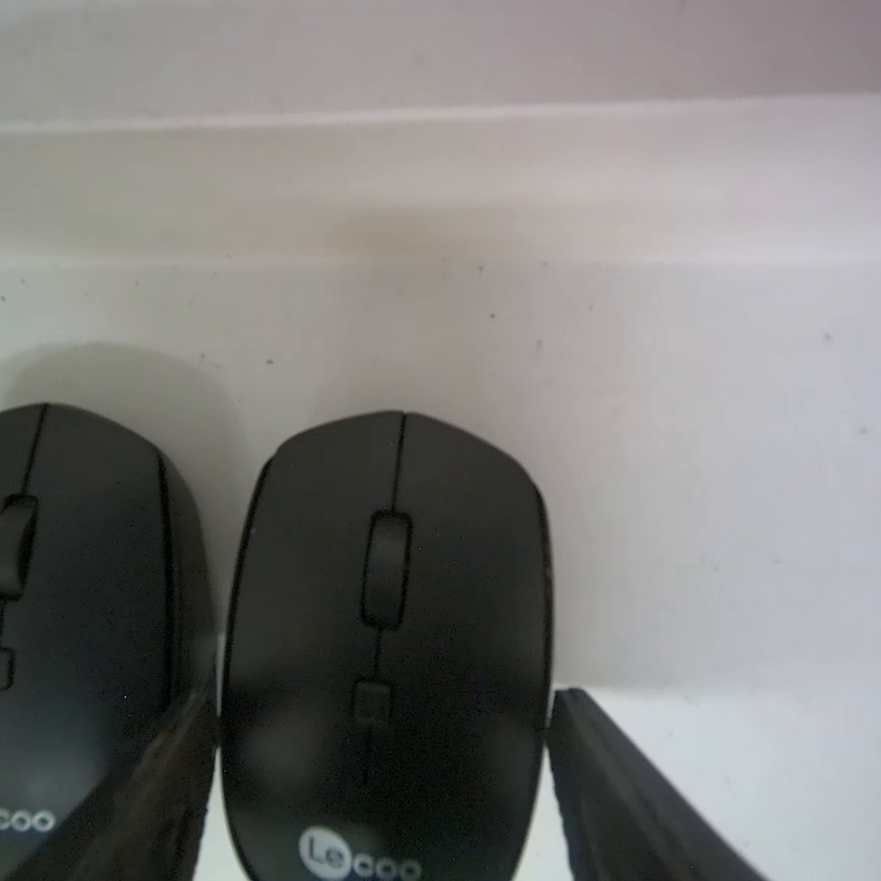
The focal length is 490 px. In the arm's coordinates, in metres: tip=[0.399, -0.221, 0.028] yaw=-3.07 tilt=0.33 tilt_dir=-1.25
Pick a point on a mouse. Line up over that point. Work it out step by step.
Mouse: at (386, 632)
Going straight down, the gripper lands at: (386, 713)
Offset right in the image ≈ 0.001 m
Offset up in the image ≈ 0.022 m
Image right, in the arm's axes = (cos(yaw), sin(yaw)) = (cos(-3.07), sin(-3.07)) = (-0.997, -0.072)
Image up, in the arm's axes = (-sin(yaw), cos(yaw)) = (0.072, -0.997)
Move = offset right × image right + offset up × image up = 0.001 × (-0.997, -0.072) + 0.022 × (0.072, -0.997) = (0.001, -0.022) m
New position = tip + move = (0.399, -0.221) + (0.001, -0.022) = (0.400, -0.243) m
Distance to move = √(0.001² + (-0.022)²) = 0.022 m
Lined up to begin with (within 0.02 m)? 0.022 ≥ 0.02, so no
